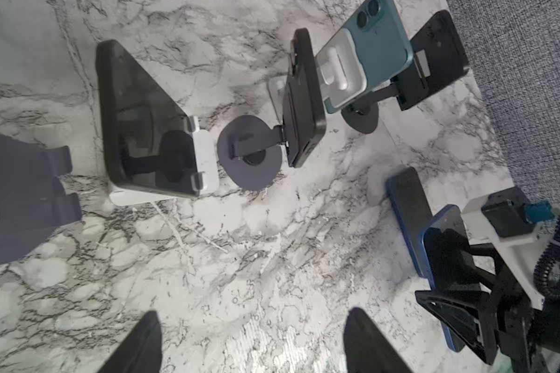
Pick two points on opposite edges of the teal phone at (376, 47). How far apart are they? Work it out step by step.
Real size ≈ 7.1 cm
Edge pixels: (359, 5), (389, 79)
Size in the image = √((389 - 359)² + (79 - 5)²) = 80 px
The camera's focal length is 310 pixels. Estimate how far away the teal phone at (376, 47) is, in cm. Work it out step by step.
Depth = focal length · real size / size in the image = 310 · 7.1 / 80 = 27.5 cm
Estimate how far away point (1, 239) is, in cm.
24.9
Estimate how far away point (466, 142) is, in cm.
60.6
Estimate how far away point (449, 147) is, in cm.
57.5
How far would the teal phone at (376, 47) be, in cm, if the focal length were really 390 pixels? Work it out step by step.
Depth = focal length · real size / size in the image = 390 · 7.1 / 80 = 34.6 cm
